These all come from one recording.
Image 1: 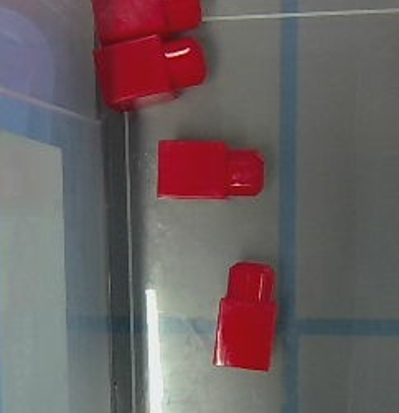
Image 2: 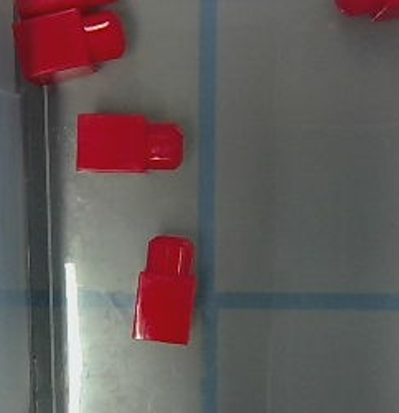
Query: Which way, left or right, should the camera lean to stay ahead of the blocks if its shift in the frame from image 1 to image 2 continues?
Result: left
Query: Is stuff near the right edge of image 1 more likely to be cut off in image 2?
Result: no
